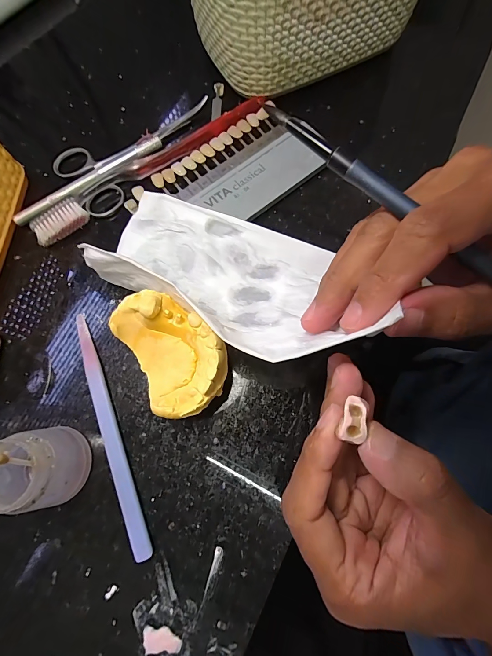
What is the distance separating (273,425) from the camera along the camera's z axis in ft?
0.588

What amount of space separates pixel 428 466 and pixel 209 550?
0.115 m

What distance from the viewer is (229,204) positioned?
216 mm

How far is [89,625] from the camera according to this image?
153 millimetres

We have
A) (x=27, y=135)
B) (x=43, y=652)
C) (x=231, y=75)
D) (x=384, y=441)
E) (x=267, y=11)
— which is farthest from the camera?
(x=27, y=135)

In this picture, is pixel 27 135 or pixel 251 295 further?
pixel 27 135

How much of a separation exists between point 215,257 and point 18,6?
32.0 centimetres

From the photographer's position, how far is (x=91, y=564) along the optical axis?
16.2 cm

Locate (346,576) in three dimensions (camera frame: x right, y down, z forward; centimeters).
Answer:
(3.9, 9.6, 12.3)

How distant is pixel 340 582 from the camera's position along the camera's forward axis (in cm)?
12.2

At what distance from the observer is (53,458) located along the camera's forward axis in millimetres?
150

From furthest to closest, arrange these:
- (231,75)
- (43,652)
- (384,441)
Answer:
(231,75)
(43,652)
(384,441)

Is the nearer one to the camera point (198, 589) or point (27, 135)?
point (198, 589)

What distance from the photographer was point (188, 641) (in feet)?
0.495

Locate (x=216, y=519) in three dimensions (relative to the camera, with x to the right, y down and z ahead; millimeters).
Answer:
(-15, 100, 166)

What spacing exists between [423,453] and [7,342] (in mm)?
233

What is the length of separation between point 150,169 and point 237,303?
0.398 feet

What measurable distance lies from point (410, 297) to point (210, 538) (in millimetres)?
151

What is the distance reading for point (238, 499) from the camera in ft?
0.553

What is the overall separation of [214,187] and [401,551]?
0.226 meters

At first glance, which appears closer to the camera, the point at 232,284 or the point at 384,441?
the point at 384,441

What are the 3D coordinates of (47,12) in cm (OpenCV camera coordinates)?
(-18.8, -29.9, 29.9)

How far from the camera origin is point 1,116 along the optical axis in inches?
15.09
